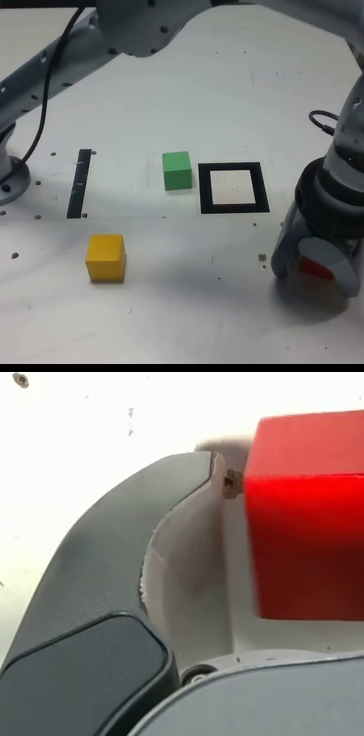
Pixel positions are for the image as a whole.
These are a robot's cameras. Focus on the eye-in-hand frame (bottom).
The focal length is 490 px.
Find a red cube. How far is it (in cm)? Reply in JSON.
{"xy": [339, 534], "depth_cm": 10.5}
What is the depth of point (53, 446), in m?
0.16
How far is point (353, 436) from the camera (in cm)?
11.6
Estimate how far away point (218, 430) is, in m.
0.14
